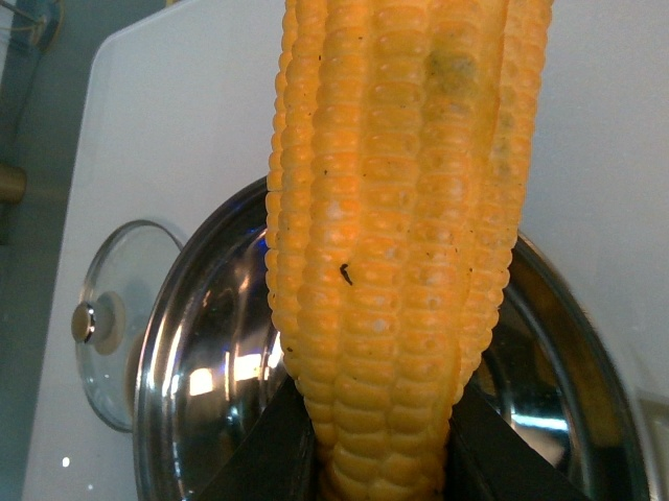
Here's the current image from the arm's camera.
depth of point [223, 70] - 44.2 cm
point [217, 74] camera depth - 44.6 cm
camera depth of point [597, 40] - 25.5 cm
proximity winner point [614, 390] vs point [136, 125] - point [614, 390]
distance camera to point [35, 481] - 55.4 cm
point [186, 31] depth value - 49.1 cm
3D dist point [186, 31] to point [223, 70] - 10.2 cm
point [217, 74] ↔ point [597, 40] distance - 35.1 cm
